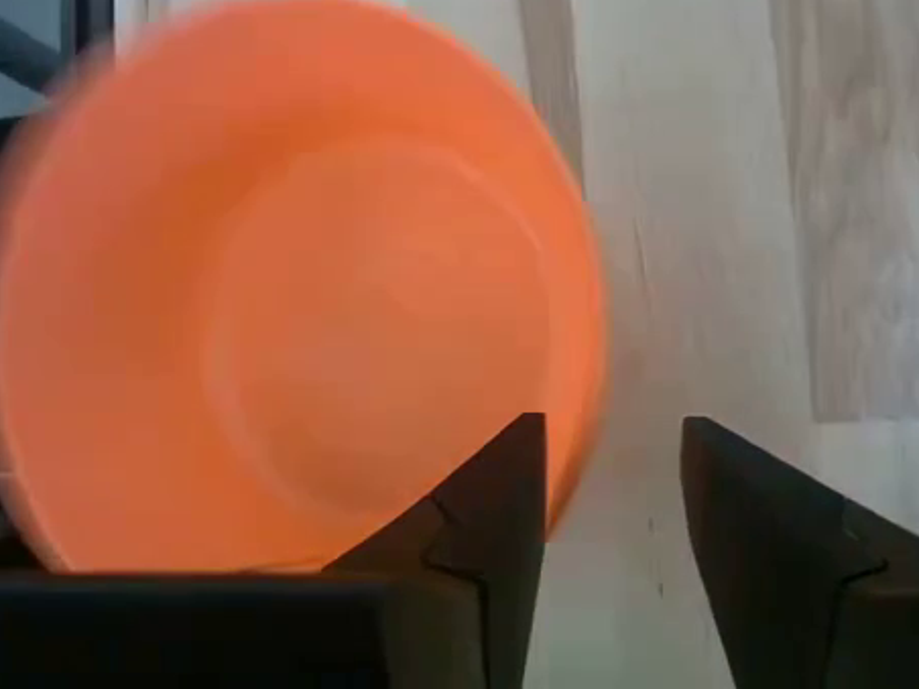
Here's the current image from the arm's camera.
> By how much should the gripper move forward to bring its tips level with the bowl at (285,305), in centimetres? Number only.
5
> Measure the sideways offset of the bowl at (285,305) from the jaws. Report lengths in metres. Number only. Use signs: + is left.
+0.07
